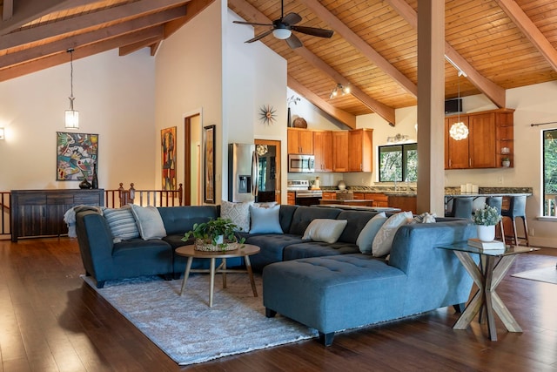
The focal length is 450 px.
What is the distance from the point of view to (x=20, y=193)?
324 inches

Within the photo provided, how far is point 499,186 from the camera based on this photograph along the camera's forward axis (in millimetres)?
8641

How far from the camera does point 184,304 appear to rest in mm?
4062

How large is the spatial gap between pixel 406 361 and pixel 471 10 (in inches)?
230

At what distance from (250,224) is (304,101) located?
20.0 ft

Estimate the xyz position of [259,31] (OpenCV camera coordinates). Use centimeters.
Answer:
(-37, -308, 905)

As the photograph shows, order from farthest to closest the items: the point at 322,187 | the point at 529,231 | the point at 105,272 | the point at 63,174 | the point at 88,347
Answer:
the point at 322,187 → the point at 63,174 → the point at 529,231 → the point at 105,272 → the point at 88,347

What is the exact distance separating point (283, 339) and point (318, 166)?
8.32m

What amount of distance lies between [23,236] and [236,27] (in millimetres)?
5533

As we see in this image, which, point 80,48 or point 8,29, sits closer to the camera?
point 8,29

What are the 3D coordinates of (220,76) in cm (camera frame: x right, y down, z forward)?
(-98, -186, 768)

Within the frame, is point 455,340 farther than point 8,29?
No

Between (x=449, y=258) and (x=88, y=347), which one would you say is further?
(x=449, y=258)

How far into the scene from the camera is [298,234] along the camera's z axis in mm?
5633

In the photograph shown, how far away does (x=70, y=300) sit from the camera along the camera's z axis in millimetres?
4234

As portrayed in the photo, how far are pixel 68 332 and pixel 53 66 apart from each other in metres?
7.84

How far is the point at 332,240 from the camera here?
16.0 ft

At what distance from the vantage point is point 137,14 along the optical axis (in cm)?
695

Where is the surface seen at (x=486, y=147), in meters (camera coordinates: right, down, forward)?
(3.93, -0.72, 8.56)

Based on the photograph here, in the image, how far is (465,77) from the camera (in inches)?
340

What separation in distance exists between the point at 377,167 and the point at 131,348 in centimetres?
900

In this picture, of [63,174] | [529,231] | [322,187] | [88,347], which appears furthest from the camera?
[322,187]

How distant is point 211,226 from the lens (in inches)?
168
